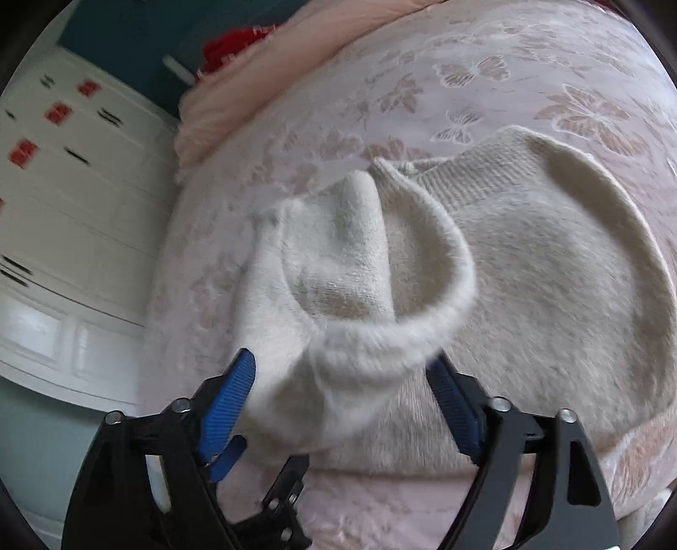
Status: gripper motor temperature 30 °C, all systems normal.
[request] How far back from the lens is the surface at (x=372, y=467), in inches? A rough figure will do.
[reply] 6 inches
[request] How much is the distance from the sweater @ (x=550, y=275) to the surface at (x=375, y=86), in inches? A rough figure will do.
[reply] 17 inches
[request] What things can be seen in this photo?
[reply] A light knit garment, a patterned bedspread, peach-colored fabric, a red item, white cabinets and a black gripper with blue pads are in view.
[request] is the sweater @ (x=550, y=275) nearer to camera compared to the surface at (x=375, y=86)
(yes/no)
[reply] yes
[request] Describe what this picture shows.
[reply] A black gripper with blue pads is positioned over a pale knit garment, partly folded over itself on a bed with a floral and butterfly pattern, with white cabinets in the background.
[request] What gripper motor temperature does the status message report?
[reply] 30 °C
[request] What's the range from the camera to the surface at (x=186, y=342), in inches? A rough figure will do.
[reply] 16 inches
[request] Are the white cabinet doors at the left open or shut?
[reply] The white cabinet doors look shut.
